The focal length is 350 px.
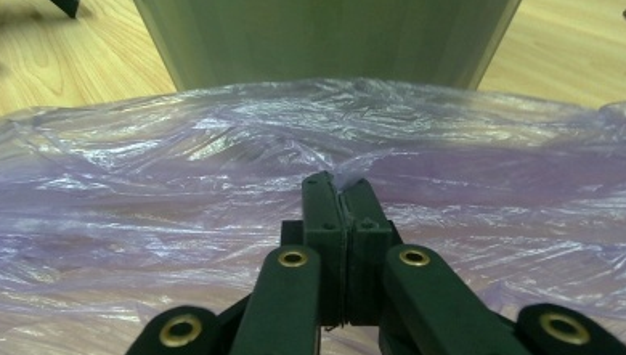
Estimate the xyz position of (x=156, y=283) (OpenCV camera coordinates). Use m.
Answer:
(-0.065, 0.044, 0.143)

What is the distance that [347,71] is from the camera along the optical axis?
0.491ft

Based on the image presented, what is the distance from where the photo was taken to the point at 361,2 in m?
0.125

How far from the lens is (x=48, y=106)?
21.7cm

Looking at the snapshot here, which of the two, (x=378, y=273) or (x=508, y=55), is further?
(x=508, y=55)

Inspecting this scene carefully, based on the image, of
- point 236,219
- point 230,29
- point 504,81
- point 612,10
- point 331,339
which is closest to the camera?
point 331,339

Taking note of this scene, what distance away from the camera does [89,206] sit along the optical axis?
0.542 feet

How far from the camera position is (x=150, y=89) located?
9.01 inches

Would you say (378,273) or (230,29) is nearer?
(378,273)

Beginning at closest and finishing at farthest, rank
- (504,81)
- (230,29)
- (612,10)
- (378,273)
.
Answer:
(378,273) → (230,29) → (504,81) → (612,10)

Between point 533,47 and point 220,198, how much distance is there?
246mm

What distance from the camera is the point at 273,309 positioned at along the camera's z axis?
5.6cm

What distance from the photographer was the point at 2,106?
0.730ft

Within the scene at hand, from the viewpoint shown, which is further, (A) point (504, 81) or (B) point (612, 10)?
(B) point (612, 10)

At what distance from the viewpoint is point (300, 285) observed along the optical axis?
0.205 ft

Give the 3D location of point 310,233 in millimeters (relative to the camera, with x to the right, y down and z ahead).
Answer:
(-1, 13, 79)

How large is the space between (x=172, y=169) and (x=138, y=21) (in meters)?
0.202

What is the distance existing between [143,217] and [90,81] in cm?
13.6

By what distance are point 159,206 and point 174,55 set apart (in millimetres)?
72

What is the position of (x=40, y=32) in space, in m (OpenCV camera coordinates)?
(-0.238, -0.127, 0.294)

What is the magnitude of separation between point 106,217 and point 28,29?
0.833 ft

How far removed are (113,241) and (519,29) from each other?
1.026 ft

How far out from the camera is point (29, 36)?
11.44 inches
